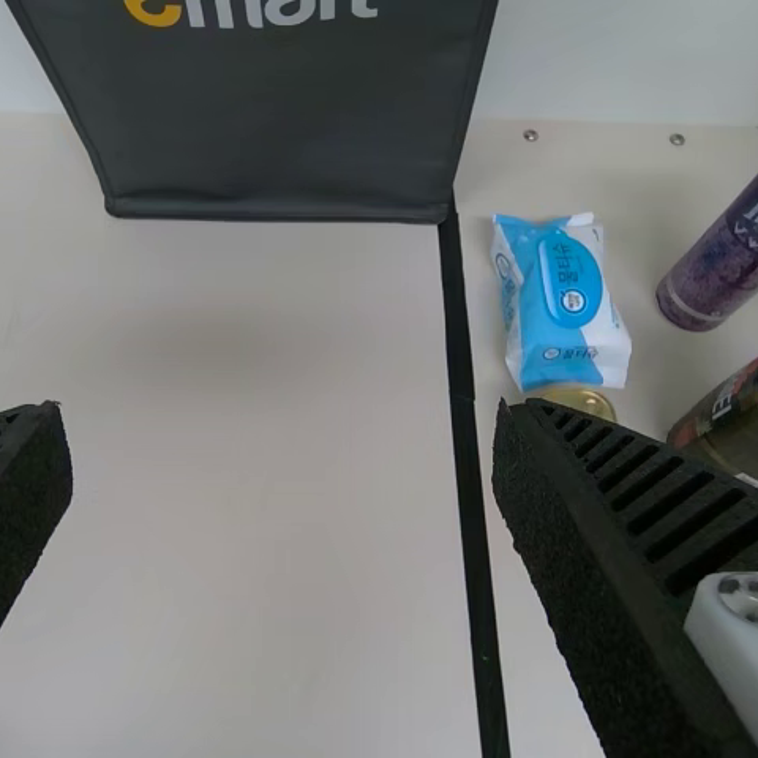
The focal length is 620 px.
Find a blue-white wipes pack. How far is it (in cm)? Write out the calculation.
Location: (569, 338)
Opposite edges: (502, 309), (609, 294)
Apparent span = √((609 - 502)² + (309 - 294)²) = 108 px
True span ≈ 7.7 cm
Distance = focal length × true span / apparent span = 620 × 7.7 / 108 = 44.2 cm
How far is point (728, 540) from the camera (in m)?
0.074
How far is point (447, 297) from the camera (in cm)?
51.4
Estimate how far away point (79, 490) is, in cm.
43.9
